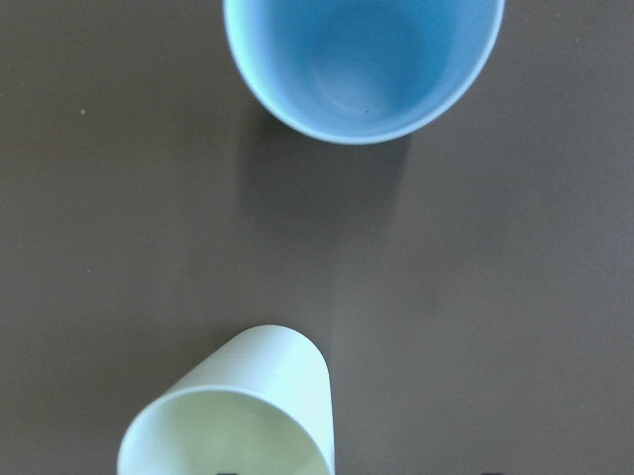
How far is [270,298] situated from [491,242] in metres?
0.110

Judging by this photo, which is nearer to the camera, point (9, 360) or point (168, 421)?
point (168, 421)

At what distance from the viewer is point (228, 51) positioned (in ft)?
0.696

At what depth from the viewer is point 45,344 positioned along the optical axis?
25.1cm

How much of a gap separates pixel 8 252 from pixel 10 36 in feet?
0.362

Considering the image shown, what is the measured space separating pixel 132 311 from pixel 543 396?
0.695ft

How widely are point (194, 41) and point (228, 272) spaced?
11.2 cm

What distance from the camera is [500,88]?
0.201 meters

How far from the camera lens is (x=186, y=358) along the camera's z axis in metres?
0.242

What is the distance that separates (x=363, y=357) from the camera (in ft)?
0.755

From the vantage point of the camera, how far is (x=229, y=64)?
213mm

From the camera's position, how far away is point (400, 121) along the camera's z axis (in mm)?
155

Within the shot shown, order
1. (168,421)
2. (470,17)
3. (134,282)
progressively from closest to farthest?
(470,17) < (168,421) < (134,282)

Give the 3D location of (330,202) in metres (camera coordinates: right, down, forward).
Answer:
(0.006, -0.016, 0.219)

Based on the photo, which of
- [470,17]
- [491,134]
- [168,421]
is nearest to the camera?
[470,17]

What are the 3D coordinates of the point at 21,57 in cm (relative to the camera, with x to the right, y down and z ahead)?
(-14.7, -8.8, 22.5)

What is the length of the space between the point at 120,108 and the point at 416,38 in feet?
0.470

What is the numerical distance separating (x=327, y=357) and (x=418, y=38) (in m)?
0.156

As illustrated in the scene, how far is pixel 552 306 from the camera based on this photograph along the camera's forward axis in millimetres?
214

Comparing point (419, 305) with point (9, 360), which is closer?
point (419, 305)

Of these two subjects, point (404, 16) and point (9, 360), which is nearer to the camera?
point (404, 16)

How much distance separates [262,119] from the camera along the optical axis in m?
0.216

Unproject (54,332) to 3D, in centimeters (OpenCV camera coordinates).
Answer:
(-14.4, 5.3, 24.9)
